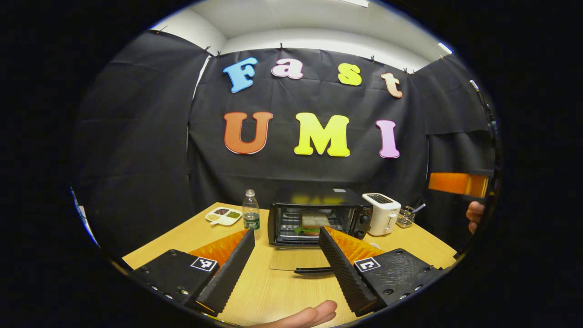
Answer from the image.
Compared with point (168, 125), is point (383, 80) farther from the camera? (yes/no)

yes

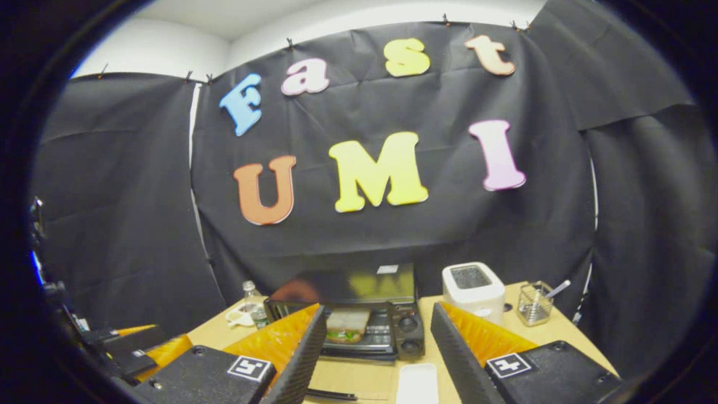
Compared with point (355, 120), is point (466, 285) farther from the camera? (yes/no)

no

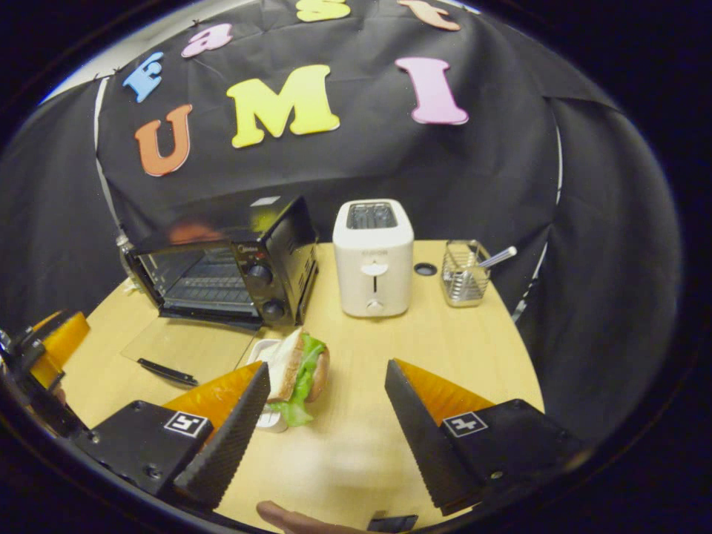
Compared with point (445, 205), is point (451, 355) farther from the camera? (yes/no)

no

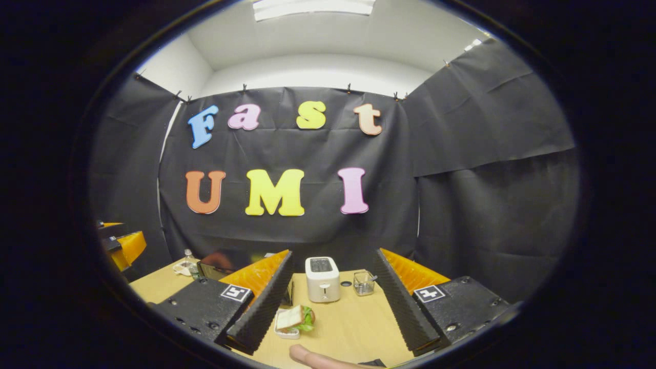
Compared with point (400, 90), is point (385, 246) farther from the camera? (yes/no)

no

